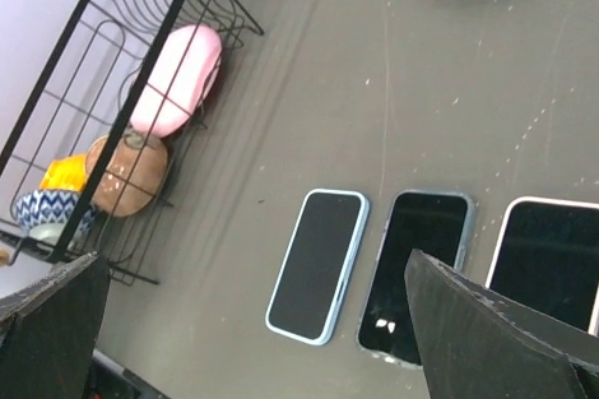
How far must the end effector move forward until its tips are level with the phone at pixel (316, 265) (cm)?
18.0 centimetres

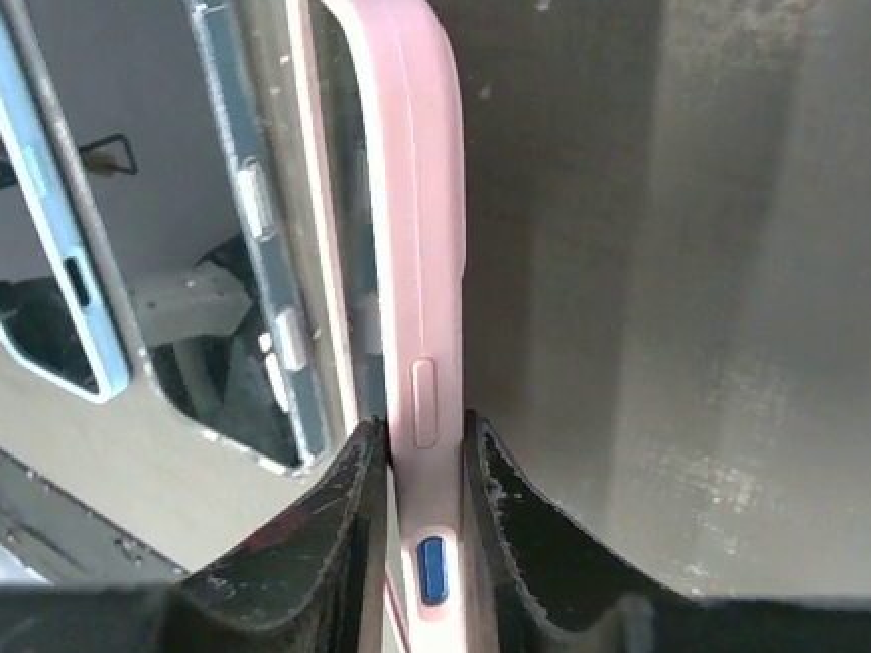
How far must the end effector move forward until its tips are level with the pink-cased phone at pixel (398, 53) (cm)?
1.1 centimetres

